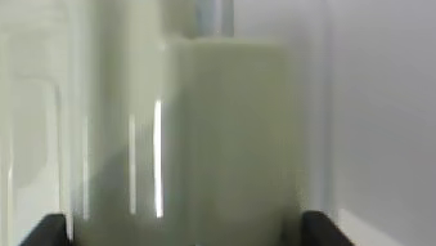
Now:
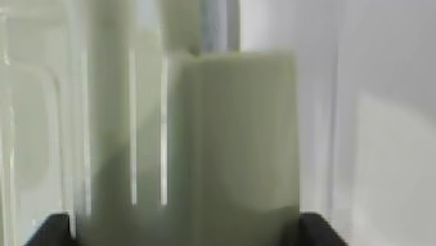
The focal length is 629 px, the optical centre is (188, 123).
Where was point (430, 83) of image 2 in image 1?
hidden
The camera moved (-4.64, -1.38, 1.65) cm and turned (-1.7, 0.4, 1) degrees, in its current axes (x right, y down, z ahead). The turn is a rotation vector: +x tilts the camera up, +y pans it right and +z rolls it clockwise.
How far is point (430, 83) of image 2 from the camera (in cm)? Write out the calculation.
Match in image 1: hidden, so can't triangulate
Depth: about 15.4 cm
